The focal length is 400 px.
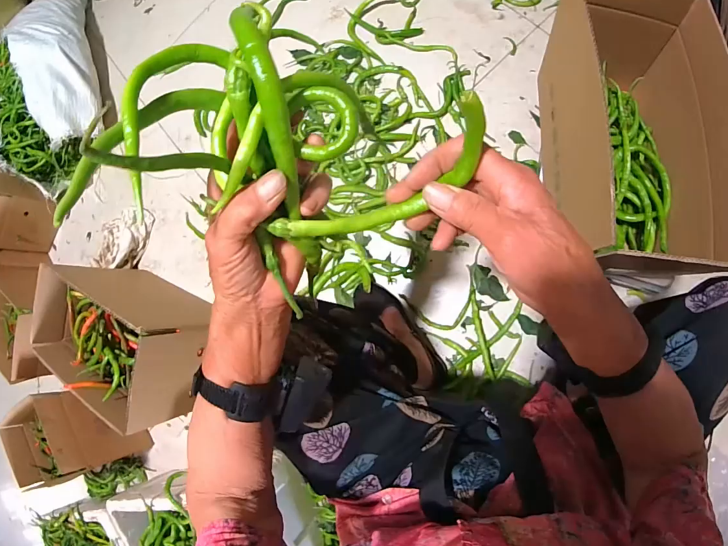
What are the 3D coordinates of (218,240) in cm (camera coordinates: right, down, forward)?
(-8.9, -2.0, 23.3)

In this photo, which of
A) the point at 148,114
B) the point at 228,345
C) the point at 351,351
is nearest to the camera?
the point at 148,114

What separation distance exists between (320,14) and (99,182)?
0.806 m

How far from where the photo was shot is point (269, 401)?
311 mm

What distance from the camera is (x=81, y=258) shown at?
1.025 meters

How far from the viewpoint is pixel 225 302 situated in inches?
10.68

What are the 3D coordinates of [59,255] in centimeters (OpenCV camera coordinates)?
(-101.4, -5.3, 104.8)

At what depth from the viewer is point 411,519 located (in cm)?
36.3

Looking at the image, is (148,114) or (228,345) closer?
(148,114)

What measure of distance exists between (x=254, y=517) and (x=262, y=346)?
0.520ft

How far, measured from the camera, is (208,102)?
0.220 m

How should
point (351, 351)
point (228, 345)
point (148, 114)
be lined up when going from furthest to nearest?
point (351, 351)
point (228, 345)
point (148, 114)

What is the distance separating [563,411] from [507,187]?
0.351 meters

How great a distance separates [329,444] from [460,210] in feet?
0.950

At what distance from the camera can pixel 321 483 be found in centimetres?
42.2

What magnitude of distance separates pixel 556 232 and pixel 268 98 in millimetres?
172

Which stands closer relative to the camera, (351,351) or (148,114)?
(148,114)

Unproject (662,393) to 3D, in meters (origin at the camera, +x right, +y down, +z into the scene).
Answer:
(0.215, 0.088, 0.219)

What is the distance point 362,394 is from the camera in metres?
0.408

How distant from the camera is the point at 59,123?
83.4 centimetres

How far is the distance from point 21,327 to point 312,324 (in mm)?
760

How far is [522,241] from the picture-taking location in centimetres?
20.4
